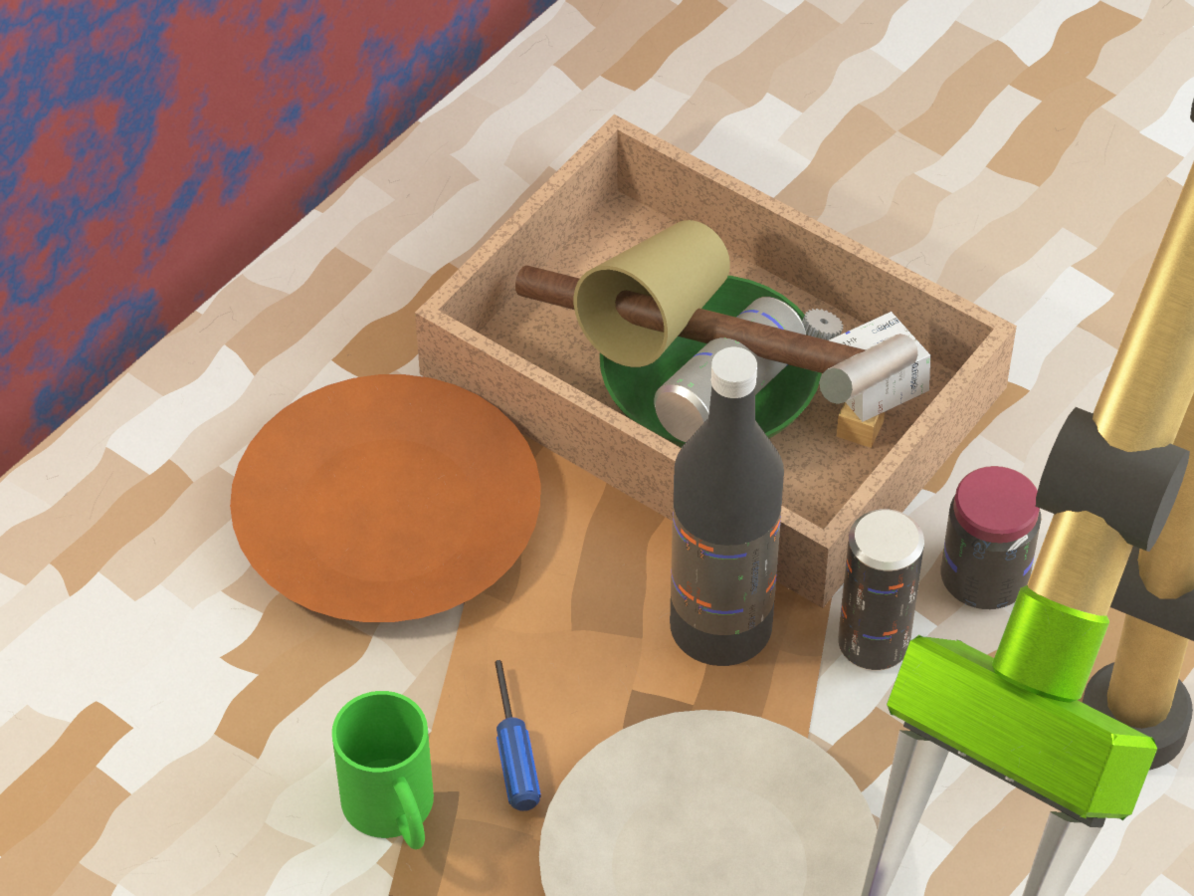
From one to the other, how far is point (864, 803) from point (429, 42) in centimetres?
85.5

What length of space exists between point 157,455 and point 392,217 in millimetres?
300

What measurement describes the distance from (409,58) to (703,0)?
0.262 metres

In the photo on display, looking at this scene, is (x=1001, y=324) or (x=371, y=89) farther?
(x=371, y=89)

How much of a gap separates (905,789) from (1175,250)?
13.11 inches

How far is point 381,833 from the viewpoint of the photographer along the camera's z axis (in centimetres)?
214.6

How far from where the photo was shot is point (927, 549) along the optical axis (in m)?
2.305

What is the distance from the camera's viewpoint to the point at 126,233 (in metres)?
2.430

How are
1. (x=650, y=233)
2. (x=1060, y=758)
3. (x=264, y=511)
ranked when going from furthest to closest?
1. (x=650, y=233)
2. (x=264, y=511)
3. (x=1060, y=758)

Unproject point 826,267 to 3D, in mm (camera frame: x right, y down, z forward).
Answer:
(181, -143, 2417)

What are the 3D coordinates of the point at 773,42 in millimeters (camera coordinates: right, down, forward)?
(152, -349, 2635)

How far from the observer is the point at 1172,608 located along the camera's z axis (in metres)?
2.037

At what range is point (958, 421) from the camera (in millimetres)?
2333

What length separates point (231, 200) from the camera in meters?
2.529

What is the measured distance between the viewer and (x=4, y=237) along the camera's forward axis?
7.551 ft

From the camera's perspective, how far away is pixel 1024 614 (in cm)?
164.0

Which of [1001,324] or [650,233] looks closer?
[1001,324]
